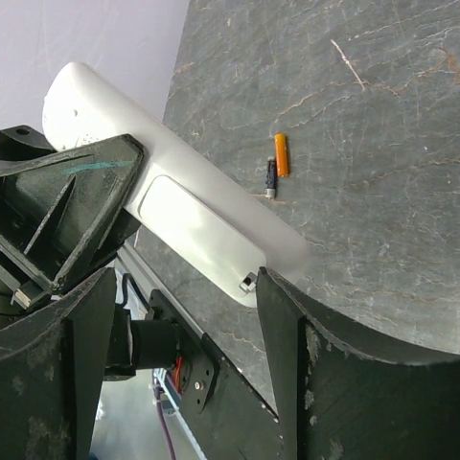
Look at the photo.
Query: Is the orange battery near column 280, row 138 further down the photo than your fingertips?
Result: No.
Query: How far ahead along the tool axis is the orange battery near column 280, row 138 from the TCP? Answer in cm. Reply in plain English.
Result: The gripper's remaining advance to be level with the orange battery near column 280, row 138 is 22.1cm.
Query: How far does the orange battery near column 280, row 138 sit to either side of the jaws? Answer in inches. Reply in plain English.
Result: In the left-right direction, the orange battery near column 280, row 138 is displaced from the claw by 3.7in right.
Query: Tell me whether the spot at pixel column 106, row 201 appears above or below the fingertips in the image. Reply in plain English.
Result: The spot at pixel column 106, row 201 appears above the fingertips in the image.
